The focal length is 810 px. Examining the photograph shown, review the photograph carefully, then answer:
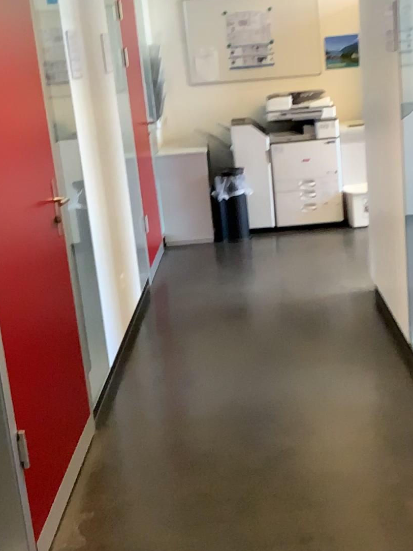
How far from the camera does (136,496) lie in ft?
10.0

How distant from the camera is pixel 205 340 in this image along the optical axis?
4514mm

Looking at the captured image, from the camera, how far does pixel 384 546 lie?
2.58 meters

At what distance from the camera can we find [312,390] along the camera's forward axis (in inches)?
148

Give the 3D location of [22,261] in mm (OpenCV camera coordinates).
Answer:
(-639, -52, 2850)

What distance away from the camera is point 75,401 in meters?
3.37

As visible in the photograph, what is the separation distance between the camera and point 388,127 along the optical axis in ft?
12.7

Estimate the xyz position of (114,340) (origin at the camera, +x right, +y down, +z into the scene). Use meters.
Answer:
(-0.48, 0.34, 4.28)

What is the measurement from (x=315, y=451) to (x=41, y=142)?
1.62 metres

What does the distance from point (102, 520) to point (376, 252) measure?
2312mm

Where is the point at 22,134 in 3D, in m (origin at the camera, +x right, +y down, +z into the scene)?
(-0.67, -0.51, 2.96)

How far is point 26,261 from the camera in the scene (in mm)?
2893

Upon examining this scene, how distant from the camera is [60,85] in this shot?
3.54 meters

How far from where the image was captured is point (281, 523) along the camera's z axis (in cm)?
277
